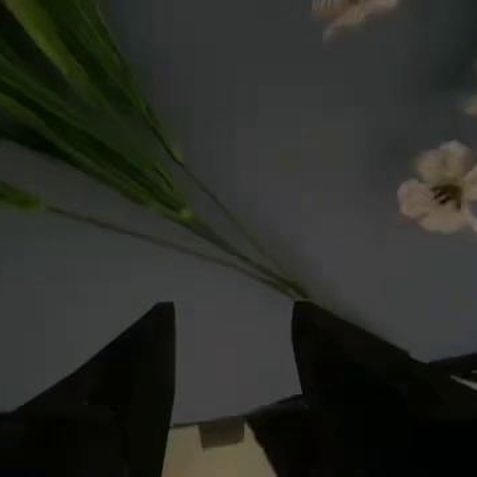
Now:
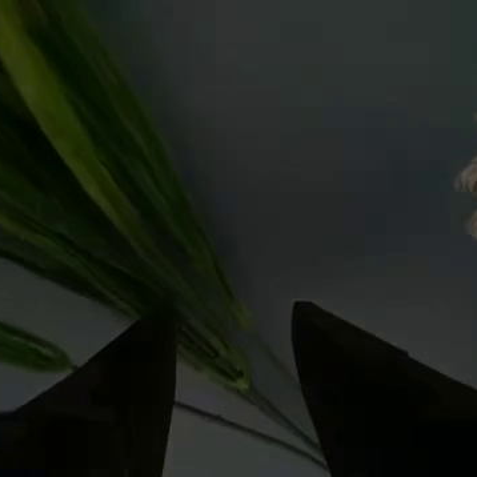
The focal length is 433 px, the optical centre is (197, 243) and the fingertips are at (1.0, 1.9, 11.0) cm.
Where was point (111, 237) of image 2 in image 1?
[63, 93]
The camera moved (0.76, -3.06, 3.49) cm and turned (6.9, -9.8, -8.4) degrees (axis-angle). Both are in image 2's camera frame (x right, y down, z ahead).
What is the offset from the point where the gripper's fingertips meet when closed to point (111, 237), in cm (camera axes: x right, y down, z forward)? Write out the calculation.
Same point in image 1: (63, 93)
Lens distortion: small
Without the rotation = (63, 93) rotated by (-6.9, 9.8, 8.4) degrees = (162, 142)
Shift in y = 142 - 237 = -95 px
Pixels from centre = 142 - 243 = -101 px
Depth = (focal length · move down - pixels from centre · move ahead) / shift = (433 · (-3.06) - (-101) · 3.49) / (-95) = (-1324.98 - (-352.49)) / (-95) = -972.49 / (-95) = 10.2 cm
Right of the camera = (x - centre x) · depth / focal length = (111 - 197) · 10.2 / 433 = -2.0 cm
Down from the camera = (y - centre y) · depth / focal length = (237 - 243) · 10.2 / 433 = -0.1 cm
From the fingertips = (right, down, depth) - fingertips = (-2.0, -0.1, 10.2) - (1.0, 1.9, 11.0) = (-3.0, -2.0, -0.8) cm
If I closed now, would that point be between the fingertips? no
